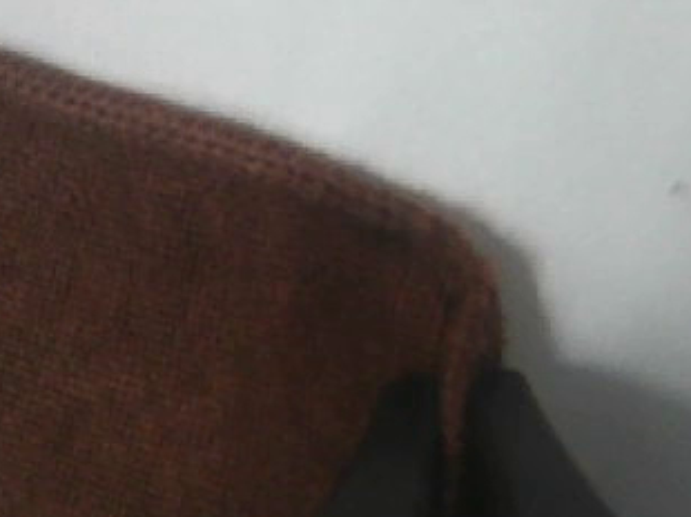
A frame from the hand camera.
Question: What is the depth value of pixel <246, 489>?
Answer: Roughly 132 mm from the viewpoint.

Question: how far away is pixel <63, 206> from the camera in this shot
Answer: Roughly 136 mm.

Question: How far is pixel <366, 371> located from pixel <246, 489>?
Answer: I get 19 mm.

